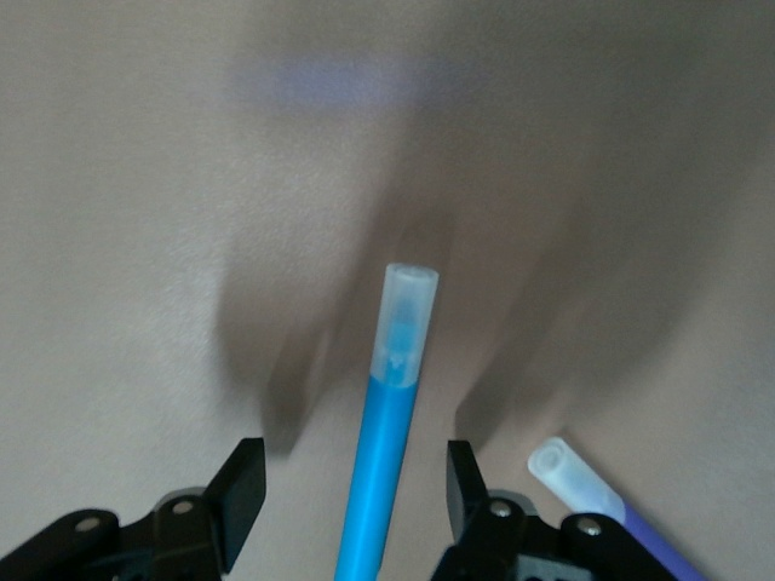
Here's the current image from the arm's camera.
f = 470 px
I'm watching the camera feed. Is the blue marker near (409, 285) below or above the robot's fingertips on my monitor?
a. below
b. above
b

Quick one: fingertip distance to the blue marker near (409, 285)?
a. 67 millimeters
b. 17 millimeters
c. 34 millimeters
a

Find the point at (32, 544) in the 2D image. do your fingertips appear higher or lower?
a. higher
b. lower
a

